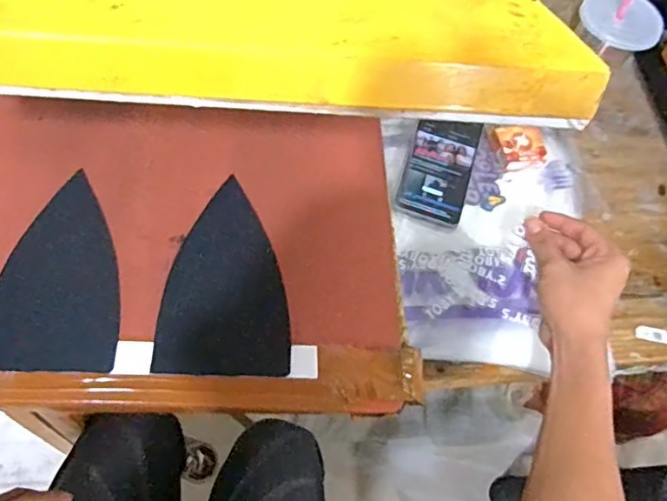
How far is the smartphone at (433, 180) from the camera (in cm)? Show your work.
Edges: (451, 121), (426, 220)
True span across the line of sight ≈ 11.8 cm
Span in the image = sqrt((451 - 426)^2 + (220 - 121)^2) = 102 px
Focal length ≈ 570 px
Depth = focal length * true span / span in the image = 570 * 11.8 / 102 = 65.9 cm
